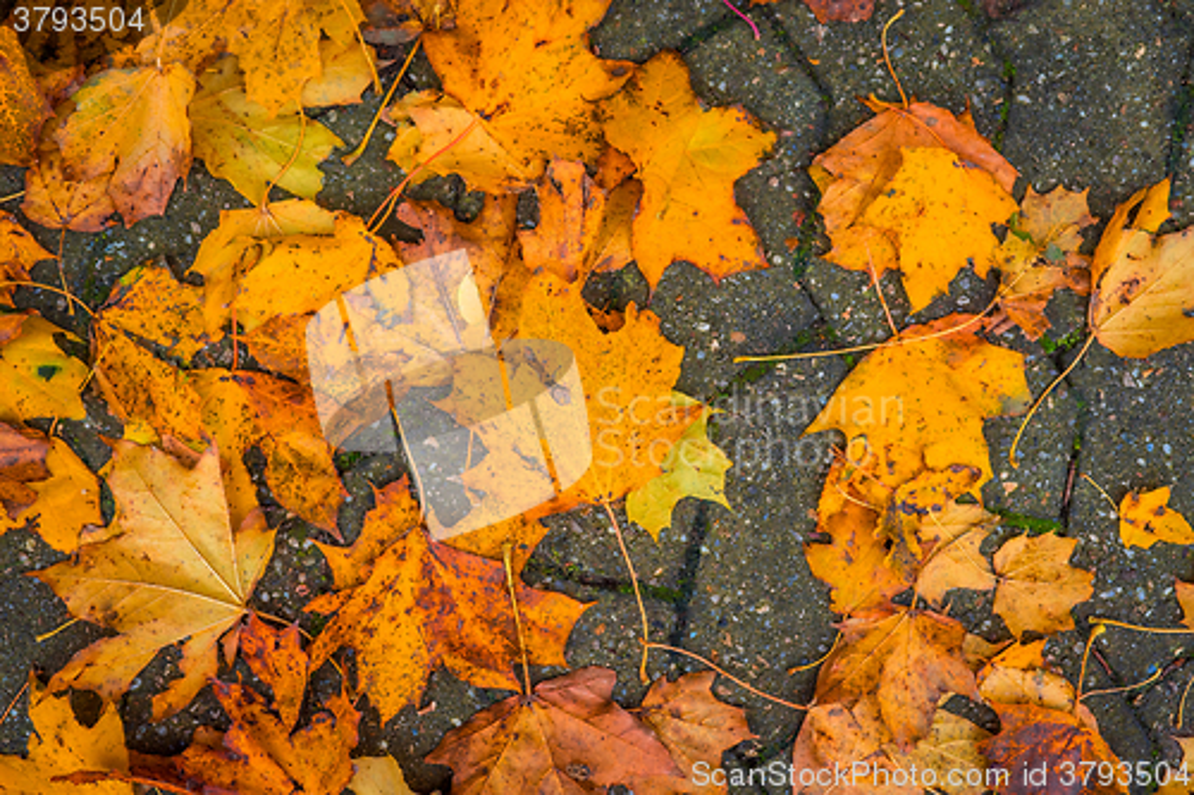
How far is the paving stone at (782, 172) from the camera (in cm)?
98.5
